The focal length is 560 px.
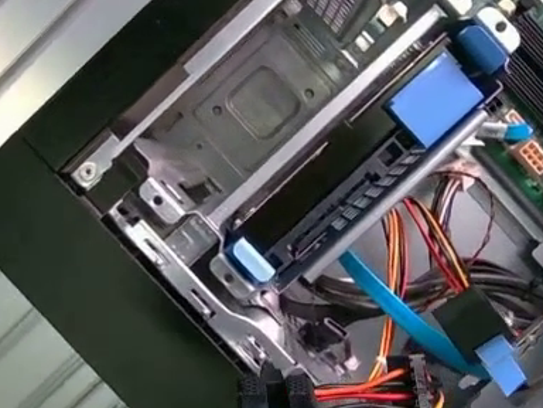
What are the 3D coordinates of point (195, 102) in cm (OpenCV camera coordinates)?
(-4.7, -6.2, 34.1)

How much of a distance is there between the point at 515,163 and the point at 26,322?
31.9cm

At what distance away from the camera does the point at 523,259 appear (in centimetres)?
35.1

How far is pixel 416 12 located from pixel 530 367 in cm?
19.9

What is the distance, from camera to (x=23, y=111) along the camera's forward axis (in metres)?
0.346

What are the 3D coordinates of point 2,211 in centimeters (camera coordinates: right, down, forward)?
(-8.6, 0.2, 17.5)

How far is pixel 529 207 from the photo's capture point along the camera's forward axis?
34.5 centimetres

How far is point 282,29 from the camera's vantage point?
34.0cm

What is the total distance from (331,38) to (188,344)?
0.710ft

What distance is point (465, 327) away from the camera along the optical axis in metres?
0.145

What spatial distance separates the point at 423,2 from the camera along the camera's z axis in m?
0.199

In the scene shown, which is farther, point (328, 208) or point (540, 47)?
point (540, 47)

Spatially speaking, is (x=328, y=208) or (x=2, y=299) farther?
(x=2, y=299)

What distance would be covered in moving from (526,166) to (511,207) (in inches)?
1.16

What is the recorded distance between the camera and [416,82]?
0.188 metres

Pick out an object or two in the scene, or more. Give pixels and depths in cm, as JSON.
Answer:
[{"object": "disk", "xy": [358, 193], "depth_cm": 19.7}]

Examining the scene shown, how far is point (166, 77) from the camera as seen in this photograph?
0.177 metres

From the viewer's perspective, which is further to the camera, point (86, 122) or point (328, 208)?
point (328, 208)
